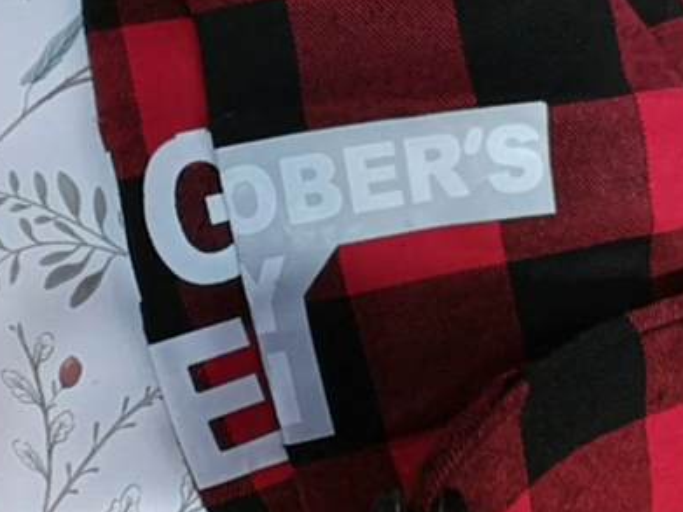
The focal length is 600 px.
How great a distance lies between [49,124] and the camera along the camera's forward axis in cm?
13.7

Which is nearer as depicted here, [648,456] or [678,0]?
[648,456]

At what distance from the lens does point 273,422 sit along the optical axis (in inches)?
5.34

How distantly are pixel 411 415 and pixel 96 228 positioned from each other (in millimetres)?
88

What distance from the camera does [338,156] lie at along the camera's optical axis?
0.442 feet

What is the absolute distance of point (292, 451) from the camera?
0.13m

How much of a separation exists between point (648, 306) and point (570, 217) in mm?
31

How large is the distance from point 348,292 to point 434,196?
3.0cm

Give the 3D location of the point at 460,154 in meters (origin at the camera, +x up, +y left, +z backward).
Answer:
(0.023, -0.027, -0.132)

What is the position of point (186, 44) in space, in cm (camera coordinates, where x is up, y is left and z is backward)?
(5.0, 3.8, -13.4)

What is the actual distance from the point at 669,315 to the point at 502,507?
2.43 inches

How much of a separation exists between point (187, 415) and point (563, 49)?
11.8 cm

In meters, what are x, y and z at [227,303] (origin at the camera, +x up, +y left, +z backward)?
(-0.011, 0.026, -0.137)

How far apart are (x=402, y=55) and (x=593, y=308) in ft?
0.25

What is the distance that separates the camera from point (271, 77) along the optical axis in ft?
0.43

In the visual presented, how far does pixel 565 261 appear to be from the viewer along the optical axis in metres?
0.14

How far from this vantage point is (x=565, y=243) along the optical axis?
134 mm

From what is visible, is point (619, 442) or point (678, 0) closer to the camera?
point (619, 442)

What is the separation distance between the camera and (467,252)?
0.14 m

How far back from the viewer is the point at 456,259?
13.8 cm
